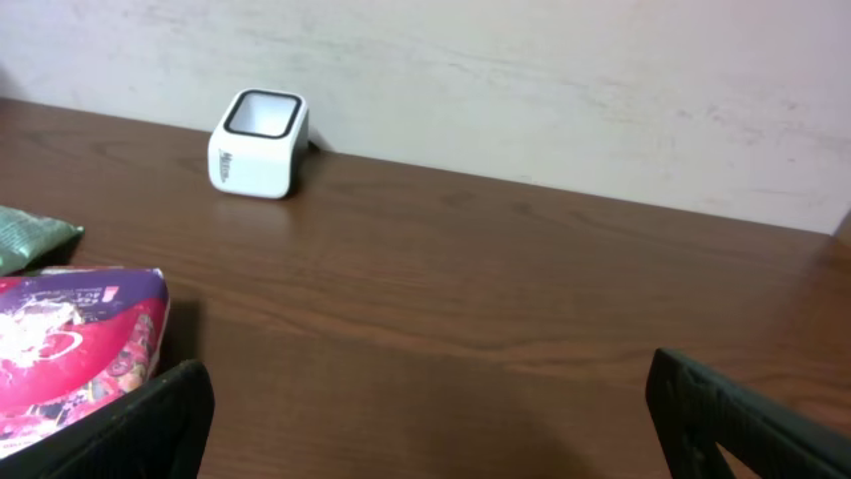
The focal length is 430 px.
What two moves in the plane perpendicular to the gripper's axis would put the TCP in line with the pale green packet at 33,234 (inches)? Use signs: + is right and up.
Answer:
(-11.6, -2.4)
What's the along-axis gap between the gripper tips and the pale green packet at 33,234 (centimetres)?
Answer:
22.1
